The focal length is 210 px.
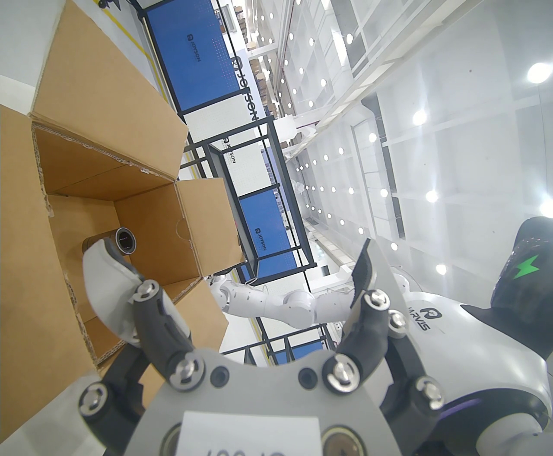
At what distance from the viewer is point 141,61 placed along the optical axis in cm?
227.3

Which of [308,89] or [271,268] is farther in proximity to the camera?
[308,89]

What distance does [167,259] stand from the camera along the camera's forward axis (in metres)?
0.465

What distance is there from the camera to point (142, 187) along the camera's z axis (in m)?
0.425

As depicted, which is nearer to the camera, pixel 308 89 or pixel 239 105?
pixel 239 105

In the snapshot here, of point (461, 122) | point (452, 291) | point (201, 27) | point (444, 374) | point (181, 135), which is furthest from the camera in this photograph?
point (452, 291)

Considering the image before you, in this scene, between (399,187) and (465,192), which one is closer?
(465,192)

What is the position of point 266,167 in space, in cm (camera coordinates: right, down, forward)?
(3.6, -92.5, 297.5)

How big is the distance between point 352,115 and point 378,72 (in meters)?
1.271

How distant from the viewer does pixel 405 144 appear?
425.3 centimetres

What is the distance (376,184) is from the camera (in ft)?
17.287

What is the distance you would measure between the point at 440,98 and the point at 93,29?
16.613 ft

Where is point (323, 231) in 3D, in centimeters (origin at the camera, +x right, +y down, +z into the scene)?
(209.6, 0.2, 733.6)

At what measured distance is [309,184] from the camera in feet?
23.785

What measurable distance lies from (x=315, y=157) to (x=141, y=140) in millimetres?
7398

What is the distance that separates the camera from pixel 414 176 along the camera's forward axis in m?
4.279

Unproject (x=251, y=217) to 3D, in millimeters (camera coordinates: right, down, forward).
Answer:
(-196, -207, 3129)

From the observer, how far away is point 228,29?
2.628m

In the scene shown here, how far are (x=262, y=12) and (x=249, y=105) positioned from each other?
4.760 m

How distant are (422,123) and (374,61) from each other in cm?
148.5

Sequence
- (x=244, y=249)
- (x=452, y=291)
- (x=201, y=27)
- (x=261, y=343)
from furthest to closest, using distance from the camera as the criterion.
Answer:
(x=452, y=291) > (x=201, y=27) > (x=261, y=343) > (x=244, y=249)

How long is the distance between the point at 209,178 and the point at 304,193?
7128 mm

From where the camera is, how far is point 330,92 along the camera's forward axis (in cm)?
541.4
